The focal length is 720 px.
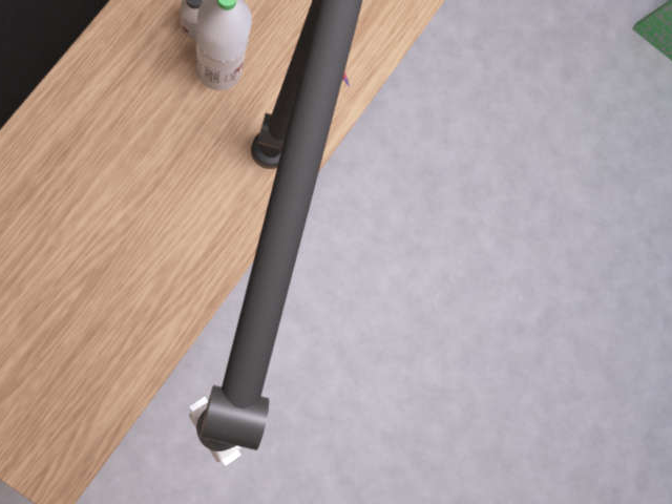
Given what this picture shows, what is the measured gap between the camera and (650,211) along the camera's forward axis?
2471 millimetres

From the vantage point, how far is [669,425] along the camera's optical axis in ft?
7.88

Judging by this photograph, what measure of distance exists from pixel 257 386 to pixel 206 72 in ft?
2.49

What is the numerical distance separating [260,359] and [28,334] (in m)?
0.72

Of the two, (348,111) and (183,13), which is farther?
(348,111)

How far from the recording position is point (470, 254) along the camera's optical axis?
2.33 m

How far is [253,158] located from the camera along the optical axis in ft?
4.50

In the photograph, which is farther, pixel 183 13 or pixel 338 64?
pixel 183 13

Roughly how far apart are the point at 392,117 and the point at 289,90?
1312mm

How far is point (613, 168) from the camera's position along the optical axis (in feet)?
8.07

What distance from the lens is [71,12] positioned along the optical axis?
1.96 meters

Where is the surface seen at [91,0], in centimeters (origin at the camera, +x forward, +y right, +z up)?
(203.3, -70.0, 72.1)

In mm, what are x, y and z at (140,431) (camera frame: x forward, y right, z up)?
(2066, -569, -520)

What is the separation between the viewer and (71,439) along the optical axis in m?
1.27

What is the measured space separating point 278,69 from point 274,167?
20.1 cm

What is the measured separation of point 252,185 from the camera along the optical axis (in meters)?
1.38
